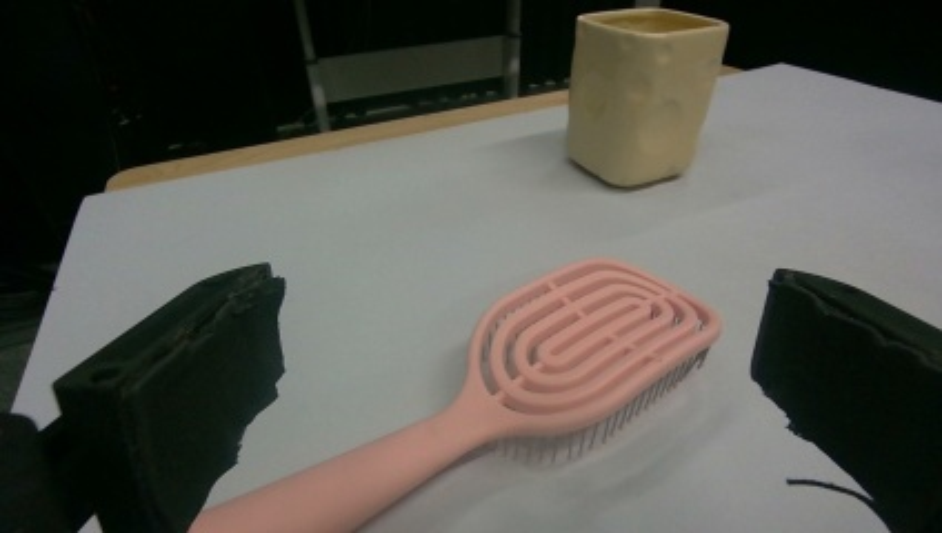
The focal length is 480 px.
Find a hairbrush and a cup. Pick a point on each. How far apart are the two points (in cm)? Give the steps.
Hairbrush: pixel (589, 340), depth ~ 20.1 cm
Cup: pixel (649, 49), depth ~ 30.3 cm
Gap across the image ~ 18.0 cm
Depth gap = 30.3 - 20.1 = 10.2 cm
Straight-line distance = sqrt(gap across the image**2 + depth gap**2) = sqrt(18.0**2 + 10.2**2) = 20.7 cm
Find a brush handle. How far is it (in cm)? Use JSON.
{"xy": [325, 500], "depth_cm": 15.3}
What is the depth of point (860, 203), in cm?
35.0
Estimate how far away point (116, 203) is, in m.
0.366
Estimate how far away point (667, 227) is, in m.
0.327
